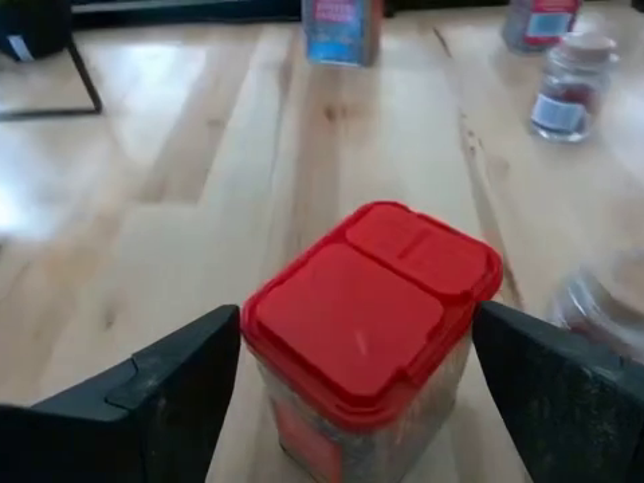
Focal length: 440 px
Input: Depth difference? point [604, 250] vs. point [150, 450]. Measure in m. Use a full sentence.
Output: Behind point [150, 450], at a greater camera distance, sits point [604, 250], by 0.167 m.
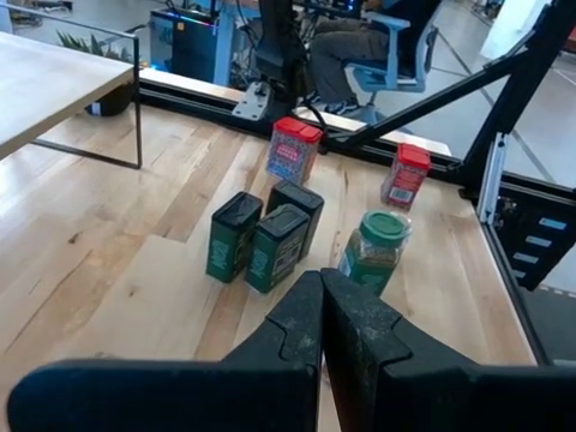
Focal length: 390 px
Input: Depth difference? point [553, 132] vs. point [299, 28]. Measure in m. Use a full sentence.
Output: Behind point [299, 28], at a greater camera distance, sits point [553, 132], by 2.886 m.
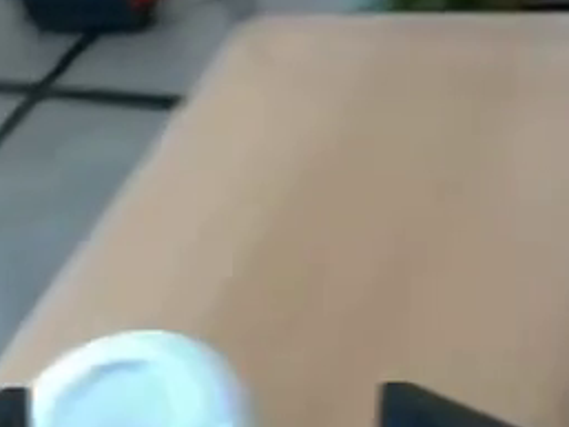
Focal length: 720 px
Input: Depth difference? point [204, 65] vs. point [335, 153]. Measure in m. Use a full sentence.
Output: Behind point [335, 153], at a greater camera distance, sits point [204, 65], by 2.032 m.
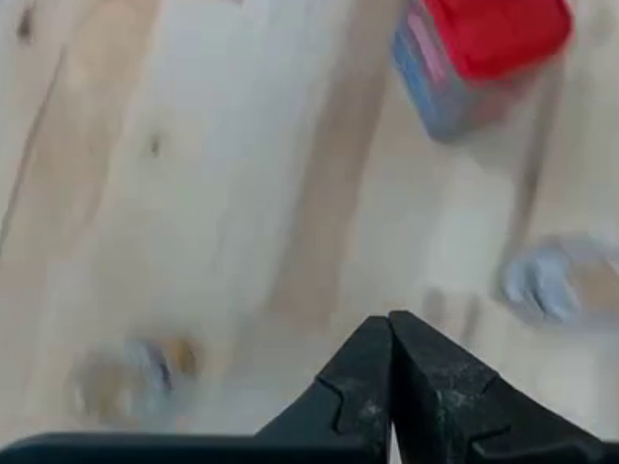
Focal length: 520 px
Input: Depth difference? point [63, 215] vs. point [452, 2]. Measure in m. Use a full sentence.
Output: Behind point [452, 2], at a greater camera distance, sits point [63, 215], by 0.088 m.
